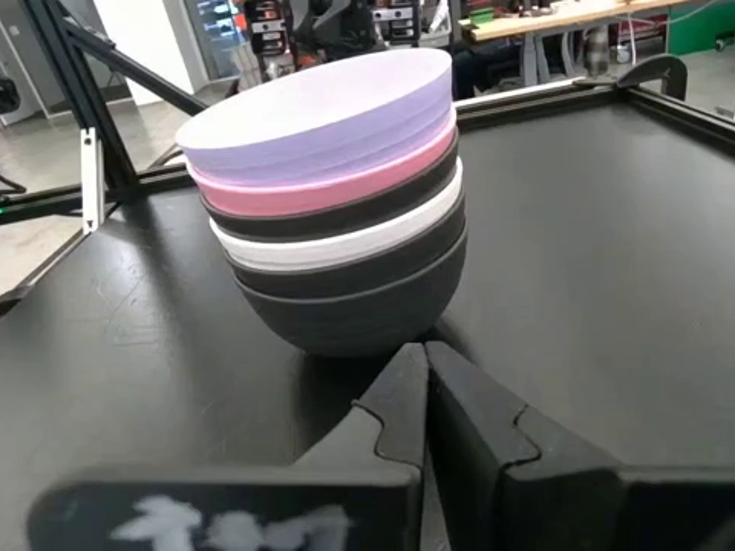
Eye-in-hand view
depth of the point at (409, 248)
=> 9.9in
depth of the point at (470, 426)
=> 2.7in
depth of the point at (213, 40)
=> 192.6in
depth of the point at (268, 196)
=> 9.2in
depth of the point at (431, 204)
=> 9.9in
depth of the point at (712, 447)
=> 9.0in
